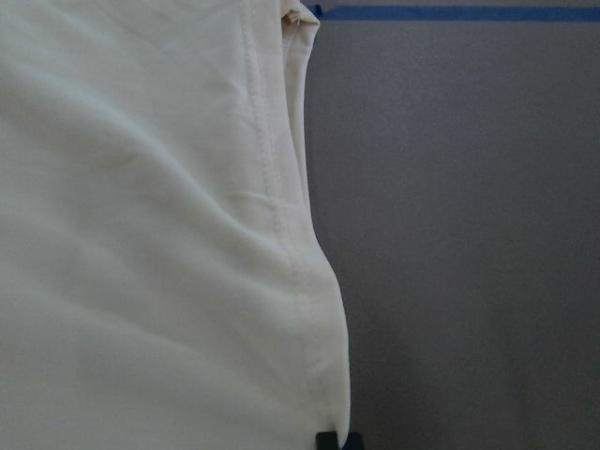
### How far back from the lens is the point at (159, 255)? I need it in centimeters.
The depth is 18.9 centimeters.

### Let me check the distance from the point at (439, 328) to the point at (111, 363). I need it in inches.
Around 5.5 inches.

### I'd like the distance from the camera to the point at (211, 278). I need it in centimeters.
Around 18.5 centimeters.

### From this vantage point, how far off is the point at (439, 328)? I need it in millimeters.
It's 191 millimeters away.

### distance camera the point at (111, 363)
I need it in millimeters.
About 176 millimeters from the camera.

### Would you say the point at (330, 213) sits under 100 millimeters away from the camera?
No

